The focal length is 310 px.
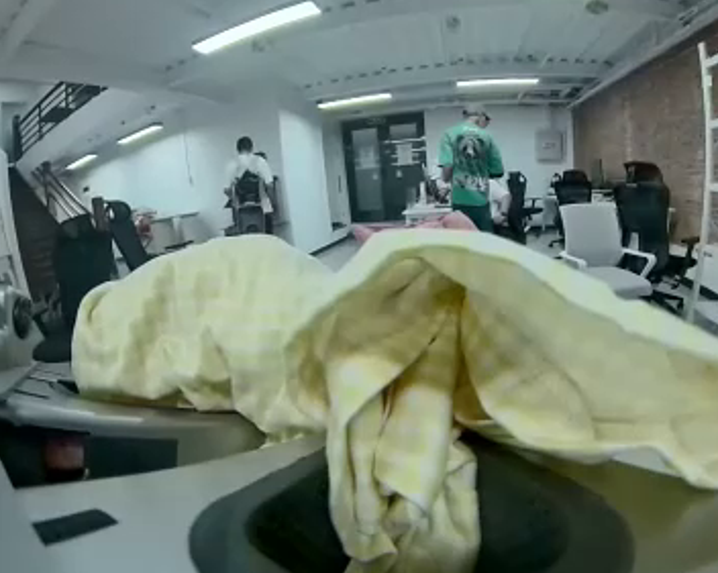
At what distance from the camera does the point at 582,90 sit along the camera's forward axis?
374.8 centimetres

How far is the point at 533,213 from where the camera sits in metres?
4.861

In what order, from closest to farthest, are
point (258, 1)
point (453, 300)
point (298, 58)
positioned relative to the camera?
point (453, 300) < point (258, 1) < point (298, 58)

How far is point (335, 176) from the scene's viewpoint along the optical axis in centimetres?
574.0

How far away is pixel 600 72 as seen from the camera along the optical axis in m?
3.134

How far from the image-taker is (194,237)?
5.086 meters

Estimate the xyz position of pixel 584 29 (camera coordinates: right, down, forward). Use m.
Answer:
(2.477, -3.006, 2.307)

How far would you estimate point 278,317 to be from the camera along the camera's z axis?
4.67 inches

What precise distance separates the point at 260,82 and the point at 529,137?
4603 mm

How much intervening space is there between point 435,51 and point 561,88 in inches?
94.20

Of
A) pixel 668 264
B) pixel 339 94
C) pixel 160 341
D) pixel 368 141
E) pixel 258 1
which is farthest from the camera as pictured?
pixel 368 141

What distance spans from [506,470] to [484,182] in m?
2.388

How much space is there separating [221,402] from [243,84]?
5.424 metres

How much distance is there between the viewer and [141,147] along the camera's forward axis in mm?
4975

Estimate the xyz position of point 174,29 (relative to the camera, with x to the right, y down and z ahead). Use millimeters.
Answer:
(-1977, -2519, 2396)

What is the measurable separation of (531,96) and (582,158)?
1436 mm

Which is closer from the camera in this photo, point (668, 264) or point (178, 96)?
point (668, 264)

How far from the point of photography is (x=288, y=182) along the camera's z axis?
14.997ft

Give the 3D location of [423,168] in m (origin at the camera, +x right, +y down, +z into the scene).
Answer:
(1.130, -2.168, 5.317)

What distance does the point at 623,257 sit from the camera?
170.4 centimetres

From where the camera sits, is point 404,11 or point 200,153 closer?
point 404,11

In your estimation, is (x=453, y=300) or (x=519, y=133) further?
(x=519, y=133)

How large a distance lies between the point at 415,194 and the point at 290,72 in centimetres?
260.4
